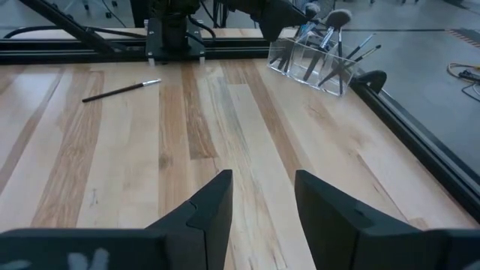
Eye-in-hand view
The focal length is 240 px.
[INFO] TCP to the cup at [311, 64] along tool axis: 42.3 centimetres.
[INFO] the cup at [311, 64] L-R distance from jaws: 13.4 centimetres to the right.
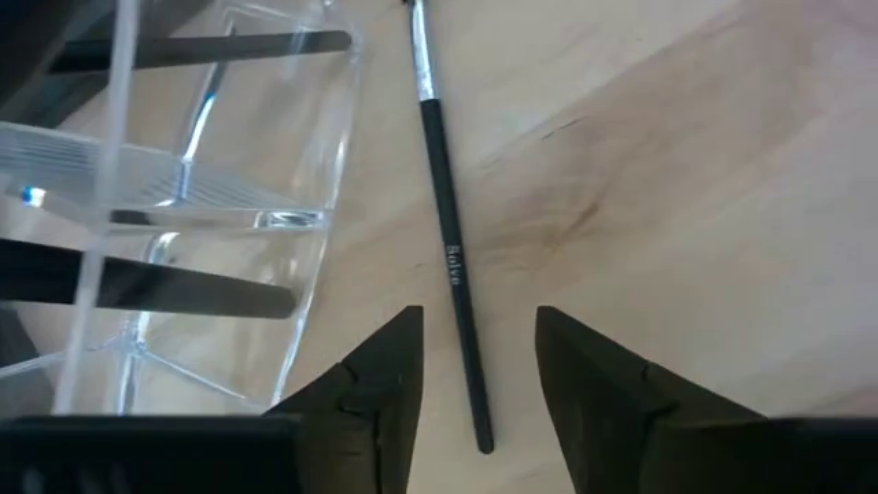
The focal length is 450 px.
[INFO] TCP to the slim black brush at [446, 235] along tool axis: 2.6 centimetres.
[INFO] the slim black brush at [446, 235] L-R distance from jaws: 0.9 centimetres to the left.
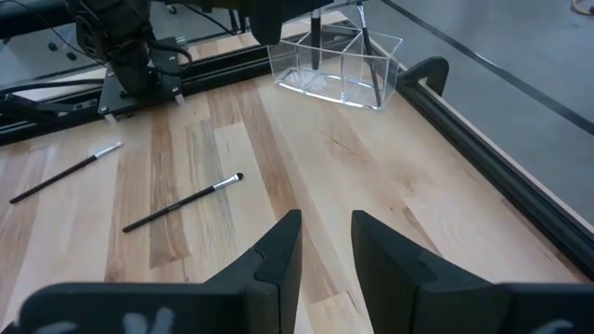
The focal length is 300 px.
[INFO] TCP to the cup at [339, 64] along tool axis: 32.5 centimetres.
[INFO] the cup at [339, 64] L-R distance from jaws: 4.3 centimetres to the right.
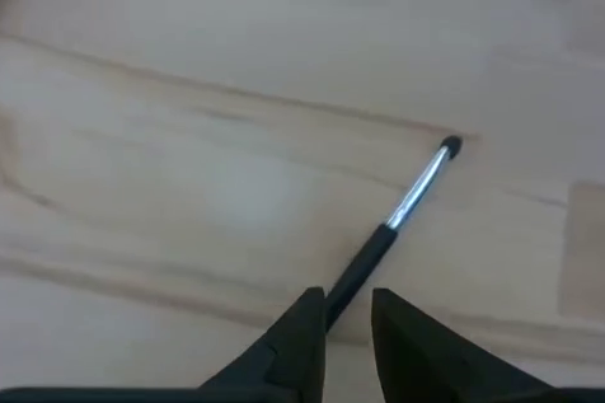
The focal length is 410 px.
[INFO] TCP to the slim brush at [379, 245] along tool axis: 2.0 centimetres.
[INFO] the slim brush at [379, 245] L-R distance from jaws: 1.1 centimetres to the right.
